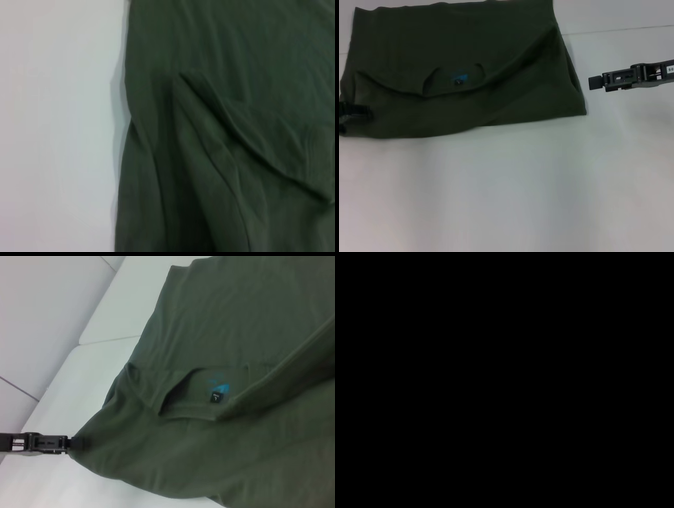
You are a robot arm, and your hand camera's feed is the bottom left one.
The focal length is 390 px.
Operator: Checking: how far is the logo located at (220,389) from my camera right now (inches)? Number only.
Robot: 19.5
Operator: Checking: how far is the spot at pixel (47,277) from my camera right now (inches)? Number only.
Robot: 37.2
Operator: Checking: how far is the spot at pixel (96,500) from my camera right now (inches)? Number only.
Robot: 22.2
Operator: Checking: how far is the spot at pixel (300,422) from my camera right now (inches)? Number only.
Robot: 15.3
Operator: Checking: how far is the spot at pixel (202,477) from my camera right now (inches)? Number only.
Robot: 17.2
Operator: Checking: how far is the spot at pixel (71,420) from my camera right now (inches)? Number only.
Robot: 29.6
